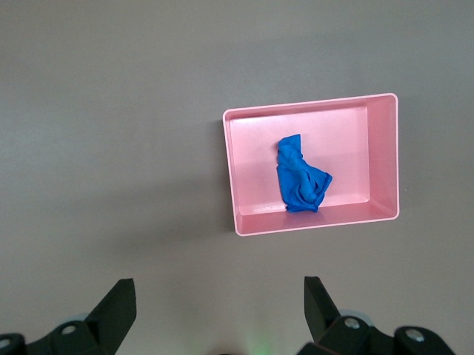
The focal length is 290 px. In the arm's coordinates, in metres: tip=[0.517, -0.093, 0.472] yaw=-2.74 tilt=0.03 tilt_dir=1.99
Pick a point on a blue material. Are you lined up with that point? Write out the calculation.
Blue material: at (304, 183)
Where the gripper would land: (230, 181)
Gap right in the image ≈ 0.144 m
Gap up in the image ≈ -0.010 m
Image right, in the arm's axes = (cos(yaw), sin(yaw)) = (cos(-2.74), sin(-2.74)) = (-0.920, -0.391)
Image up, in the arm's axes = (-sin(yaw), cos(yaw)) = (0.391, -0.920)
Move = gap right * image right + gap up * image up = 0.144 * (-0.920, -0.391) + (-0.010) * (0.391, -0.920) = (-0.136, -0.047) m
New position = tip + move = (0.517, -0.093) + (-0.136, -0.047) = (0.381, -0.140) m
Length of the move = sqrt((-0.136)^2 + (-0.047)^2) = 0.144 m
Lined up (within 0.02 m)? 0.144 >= 0.02, so no
